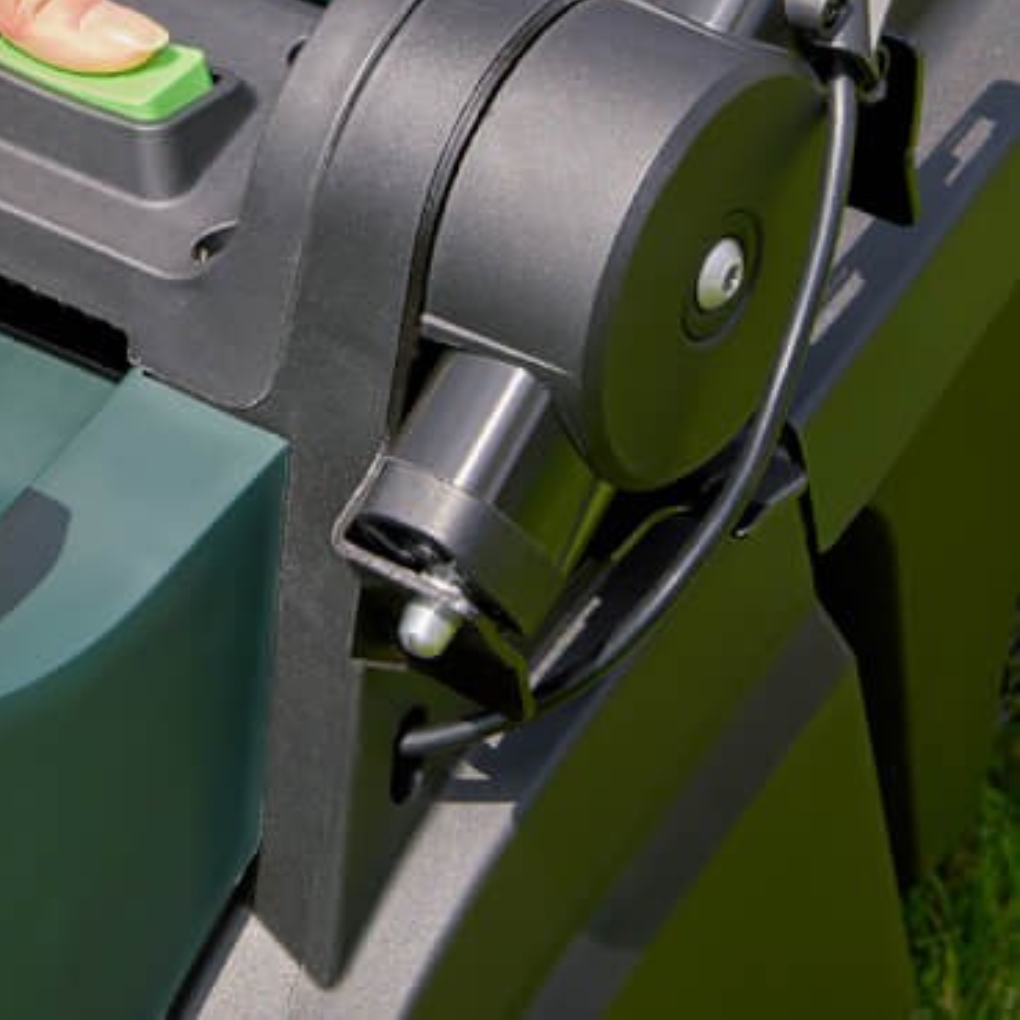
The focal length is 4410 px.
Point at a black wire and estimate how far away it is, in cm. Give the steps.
Location: (739, 474)
Edge pixels: (457, 750), (855, 87)
Span in the image = √((855 - 457)² + (750 - 87)²) = 773 px
Physical span ≈ 15.3 cm
Depth = focal length · physical span / span in the image = 4410 · 15.3 / 773 = 87.3 cm
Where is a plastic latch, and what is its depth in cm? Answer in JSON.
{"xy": [117, 87], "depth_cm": 89.9}
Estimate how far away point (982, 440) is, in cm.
111.6
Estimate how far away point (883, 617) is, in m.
1.100
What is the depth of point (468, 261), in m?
0.829
